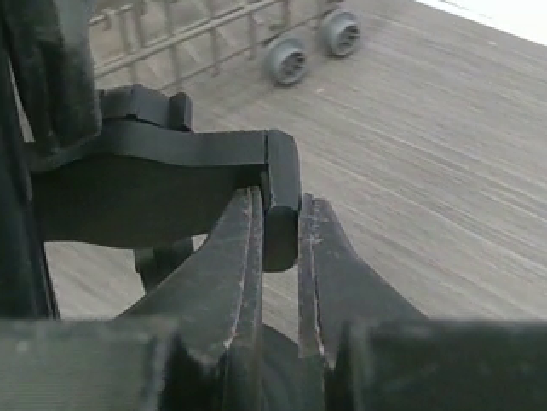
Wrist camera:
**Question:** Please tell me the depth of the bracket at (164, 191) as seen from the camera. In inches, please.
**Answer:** 5.8 inches

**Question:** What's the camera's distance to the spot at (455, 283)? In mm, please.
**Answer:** 367 millimetres

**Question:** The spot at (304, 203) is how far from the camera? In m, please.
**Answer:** 0.137 metres

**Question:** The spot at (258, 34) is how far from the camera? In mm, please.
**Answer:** 522 millimetres

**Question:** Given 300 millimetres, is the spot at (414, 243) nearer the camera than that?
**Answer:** no

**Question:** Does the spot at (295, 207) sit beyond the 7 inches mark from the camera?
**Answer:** no

